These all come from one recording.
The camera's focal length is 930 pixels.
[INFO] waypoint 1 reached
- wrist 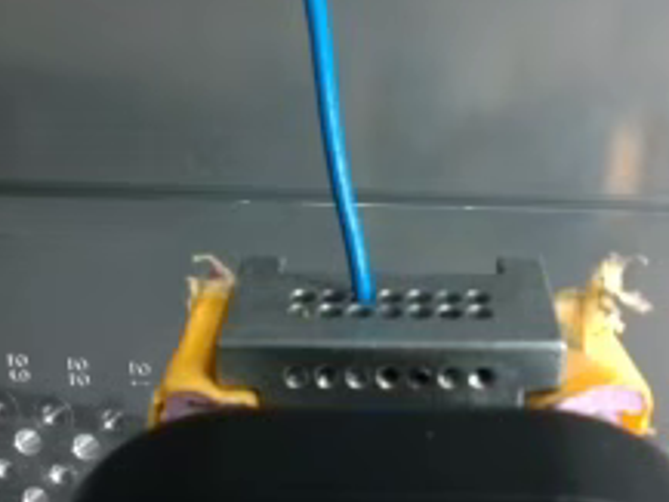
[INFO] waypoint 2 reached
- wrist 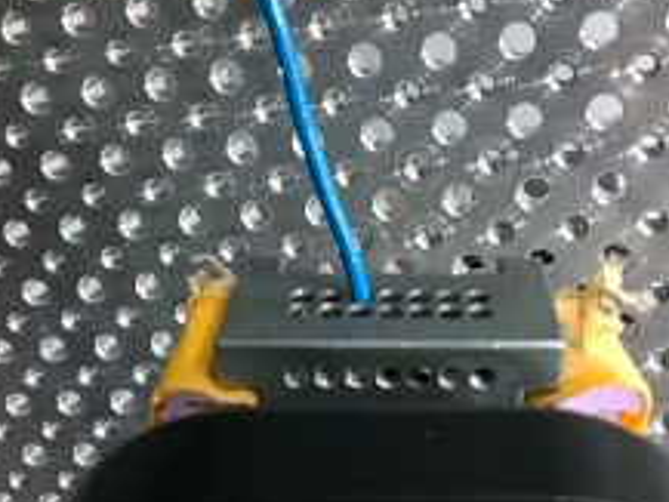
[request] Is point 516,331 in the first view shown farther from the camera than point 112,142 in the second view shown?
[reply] nope
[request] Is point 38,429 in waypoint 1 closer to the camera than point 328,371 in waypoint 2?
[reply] nope
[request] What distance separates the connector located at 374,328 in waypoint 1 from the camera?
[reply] 4.5 inches
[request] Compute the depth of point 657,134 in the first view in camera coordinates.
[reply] 8.5 inches
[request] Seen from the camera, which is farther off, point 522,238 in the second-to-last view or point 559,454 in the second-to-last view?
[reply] point 522,238 in the second-to-last view
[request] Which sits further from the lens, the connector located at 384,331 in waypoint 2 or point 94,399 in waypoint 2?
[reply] point 94,399 in waypoint 2
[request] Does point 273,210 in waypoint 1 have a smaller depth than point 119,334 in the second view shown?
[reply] yep
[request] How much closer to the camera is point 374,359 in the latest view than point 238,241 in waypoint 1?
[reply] 5.6 inches
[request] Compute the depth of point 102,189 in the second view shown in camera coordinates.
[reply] 11.3 inches
